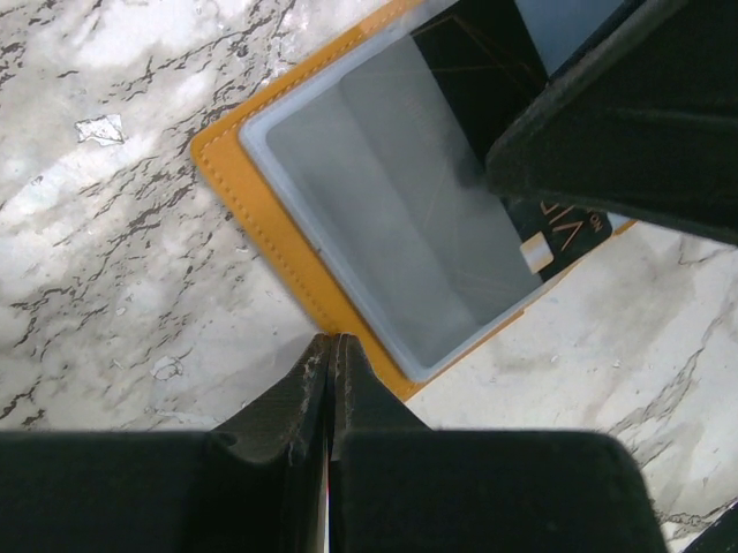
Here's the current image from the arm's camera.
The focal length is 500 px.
Distance from the surface at (231, 150) to the surface at (712, 164) in cm? Format: JSON Answer: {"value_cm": 11.4}
Does the surface at (165, 27) lie farther from the camera than the surface at (712, 164)? Format: JSON Answer: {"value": true}
Depth estimate for the surface at (340, 212), please. In cm, please. Format: JSON Answer: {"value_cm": 14.4}
how far the surface at (6, 342) from the surface at (165, 27)
In cm, please. Format: JSON Answer: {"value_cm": 9.6}
what is distance of the surface at (1, 345) to the camera
In cm, please. Format: JSON Answer: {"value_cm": 13.4}
I need to know which is nearer the camera, the surface at (670, 346) or the surface at (6, 342). Format: JSON Answer: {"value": "surface at (6, 342)"}
Roughly how far is the surface at (670, 346) from the surface at (340, 212) in the actual scene in cm? Format: JSON Answer: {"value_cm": 14.5}
Estimate depth: the surface at (231, 150). In cm, please. Format: JSON Answer: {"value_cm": 13.7}
